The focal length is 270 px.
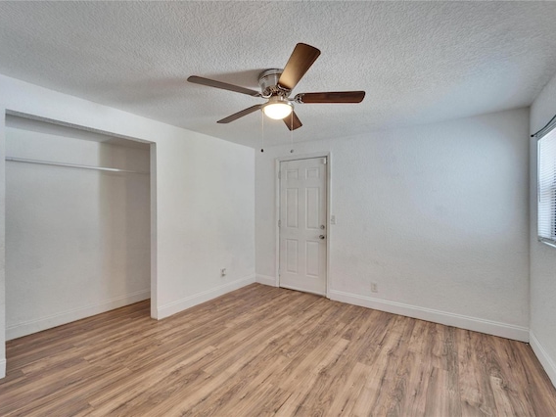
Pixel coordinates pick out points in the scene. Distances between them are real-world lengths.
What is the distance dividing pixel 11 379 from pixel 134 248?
6.26 feet

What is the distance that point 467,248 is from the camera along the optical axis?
294 centimetres

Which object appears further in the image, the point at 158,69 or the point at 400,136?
the point at 400,136

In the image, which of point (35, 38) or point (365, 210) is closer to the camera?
point (35, 38)

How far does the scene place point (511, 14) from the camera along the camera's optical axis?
54.5 inches

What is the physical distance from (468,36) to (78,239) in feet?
13.7

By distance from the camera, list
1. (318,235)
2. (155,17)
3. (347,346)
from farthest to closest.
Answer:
(318,235) > (347,346) > (155,17)

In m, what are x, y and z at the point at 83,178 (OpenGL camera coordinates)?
(-2.40, 0.37, -3.38)

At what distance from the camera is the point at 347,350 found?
251 cm

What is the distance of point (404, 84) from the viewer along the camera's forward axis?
219 cm

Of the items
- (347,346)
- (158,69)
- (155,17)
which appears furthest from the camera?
(347,346)

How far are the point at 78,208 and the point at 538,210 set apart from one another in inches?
192

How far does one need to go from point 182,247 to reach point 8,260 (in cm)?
168

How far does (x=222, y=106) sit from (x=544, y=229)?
10.2ft

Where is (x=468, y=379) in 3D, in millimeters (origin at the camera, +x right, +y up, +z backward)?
(1484, -1330, -2073)

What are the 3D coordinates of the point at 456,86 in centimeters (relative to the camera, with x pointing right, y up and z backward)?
(148, 101, -221)

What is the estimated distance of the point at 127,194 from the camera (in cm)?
381

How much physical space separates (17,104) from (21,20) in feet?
3.27

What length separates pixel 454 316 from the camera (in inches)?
118

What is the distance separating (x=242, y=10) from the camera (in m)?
1.40

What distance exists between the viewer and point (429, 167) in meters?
3.19

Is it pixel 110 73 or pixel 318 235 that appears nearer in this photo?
pixel 110 73

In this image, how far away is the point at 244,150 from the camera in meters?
4.52
